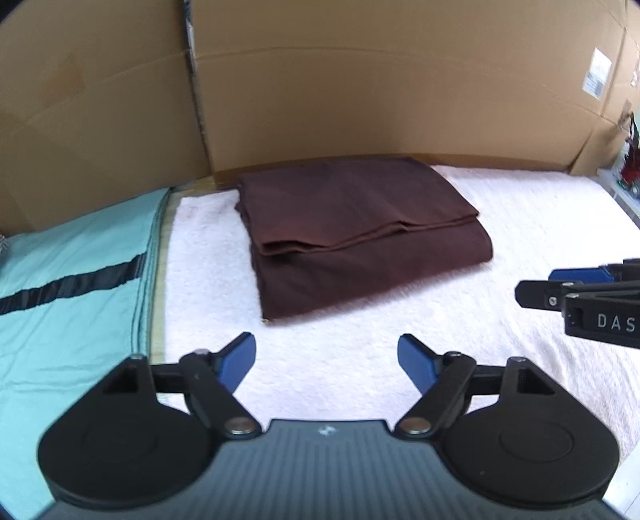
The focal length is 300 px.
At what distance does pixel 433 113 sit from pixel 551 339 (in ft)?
0.937

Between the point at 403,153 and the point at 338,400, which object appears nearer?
the point at 338,400

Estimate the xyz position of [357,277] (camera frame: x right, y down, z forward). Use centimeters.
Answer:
(2.1, 0.6, 22.5)

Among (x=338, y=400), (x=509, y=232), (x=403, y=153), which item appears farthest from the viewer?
(x=403, y=153)

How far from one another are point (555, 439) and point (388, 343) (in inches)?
6.93

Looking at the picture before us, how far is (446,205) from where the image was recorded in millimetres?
264

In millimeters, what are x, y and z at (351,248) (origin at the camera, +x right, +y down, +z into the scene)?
(16, -16, 225)

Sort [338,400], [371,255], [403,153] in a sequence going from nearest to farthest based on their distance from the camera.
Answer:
[338,400] → [371,255] → [403,153]

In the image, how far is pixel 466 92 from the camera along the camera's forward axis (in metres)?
0.293

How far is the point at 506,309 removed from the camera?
24.0 cm

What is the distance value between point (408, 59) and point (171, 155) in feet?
0.980

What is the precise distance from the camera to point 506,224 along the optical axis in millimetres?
317

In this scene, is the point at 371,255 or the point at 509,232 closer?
the point at 371,255

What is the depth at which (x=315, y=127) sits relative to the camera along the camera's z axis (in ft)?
0.995

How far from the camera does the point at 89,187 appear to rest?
297 millimetres

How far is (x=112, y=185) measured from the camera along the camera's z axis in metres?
0.311

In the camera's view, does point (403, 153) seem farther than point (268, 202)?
Yes

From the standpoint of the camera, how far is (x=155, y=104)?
25.5 cm

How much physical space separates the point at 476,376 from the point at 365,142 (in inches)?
12.25

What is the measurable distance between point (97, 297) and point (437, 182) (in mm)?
376

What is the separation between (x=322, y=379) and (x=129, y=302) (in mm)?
191

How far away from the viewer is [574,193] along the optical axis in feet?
1.276

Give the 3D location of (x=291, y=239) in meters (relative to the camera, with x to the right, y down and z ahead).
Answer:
(-0.028, -0.022, 0.214)
